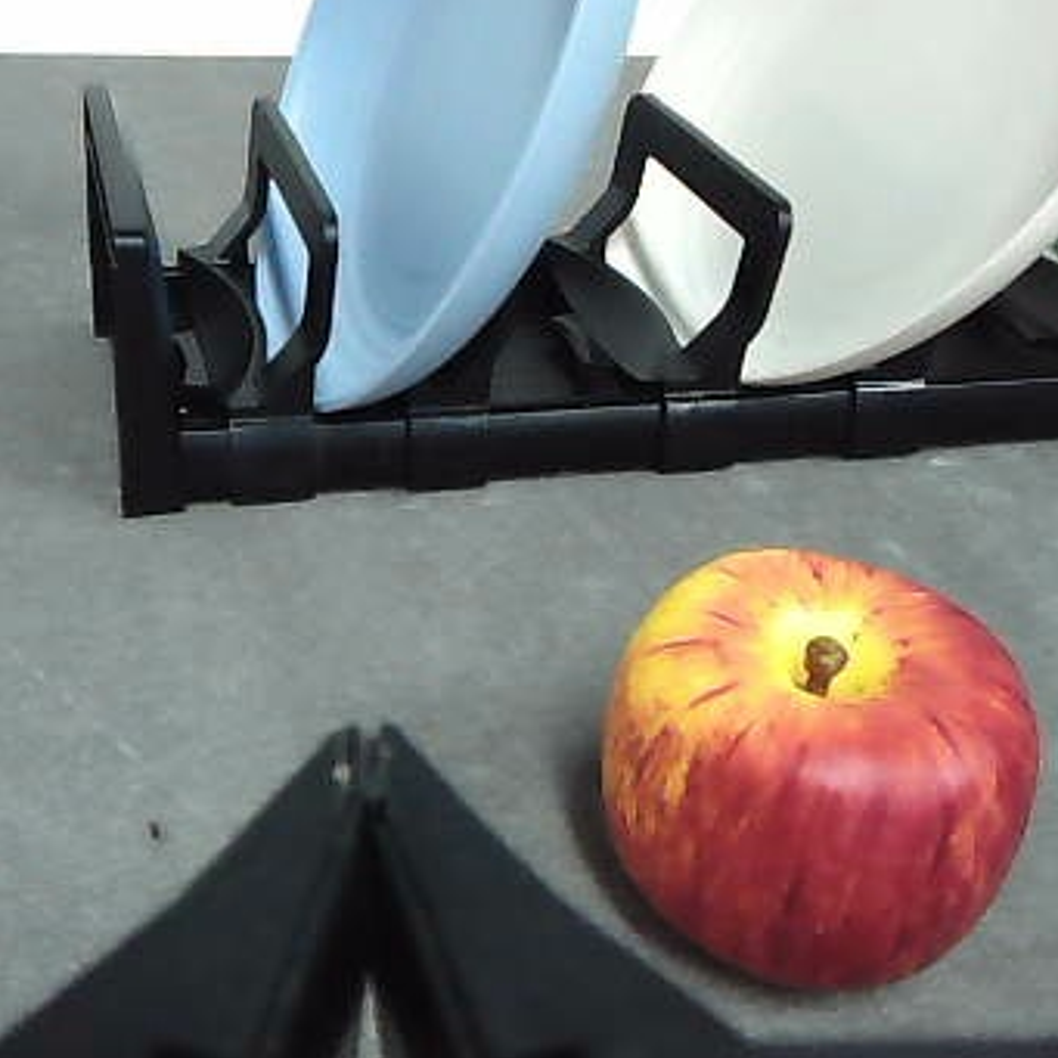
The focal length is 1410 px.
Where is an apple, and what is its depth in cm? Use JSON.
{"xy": [823, 771], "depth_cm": 22.6}
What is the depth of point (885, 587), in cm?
25.5
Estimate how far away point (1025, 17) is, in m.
0.409
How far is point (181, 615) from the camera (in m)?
0.339
